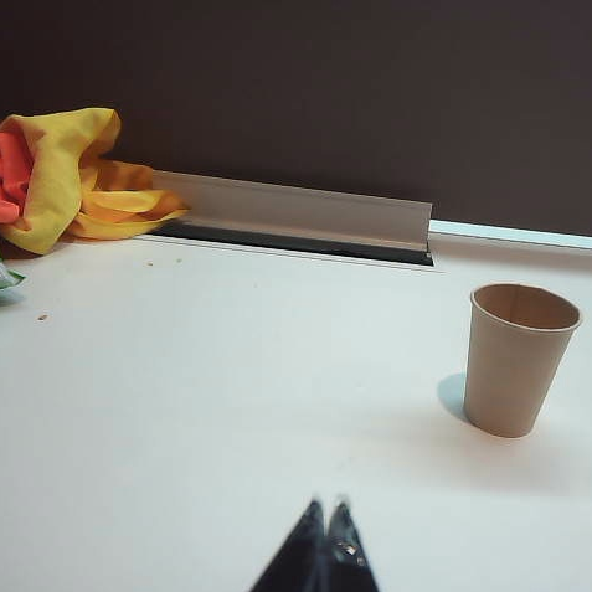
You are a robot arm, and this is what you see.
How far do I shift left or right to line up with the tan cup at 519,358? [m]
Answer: For the fingers to line up with the tan cup at 519,358, the hand should shift 0.096 m right.
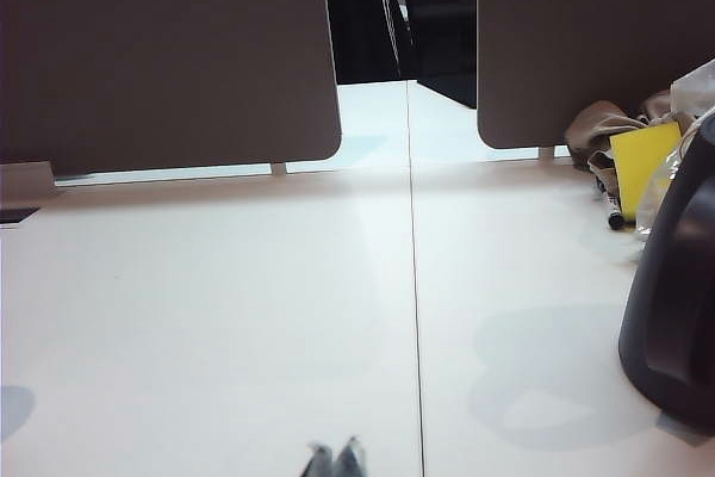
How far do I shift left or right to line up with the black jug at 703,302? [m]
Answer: For the fingers to line up with the black jug at 703,302, the hand should shift 0.167 m right.
